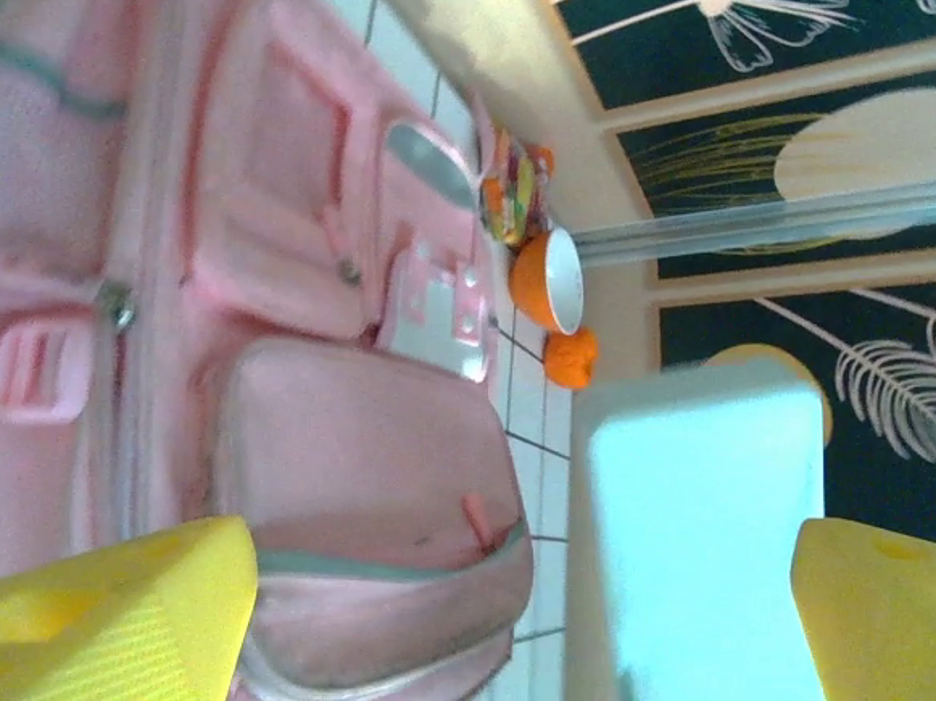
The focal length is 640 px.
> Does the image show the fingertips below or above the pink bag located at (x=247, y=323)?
Below.
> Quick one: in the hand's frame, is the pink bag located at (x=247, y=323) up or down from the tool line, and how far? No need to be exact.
Down: 0.04 meters.
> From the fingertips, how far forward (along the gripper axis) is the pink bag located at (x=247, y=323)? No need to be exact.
Approx. 0.16 meters.
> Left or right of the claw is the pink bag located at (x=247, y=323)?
Left.
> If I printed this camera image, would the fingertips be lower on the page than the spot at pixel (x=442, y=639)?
No.
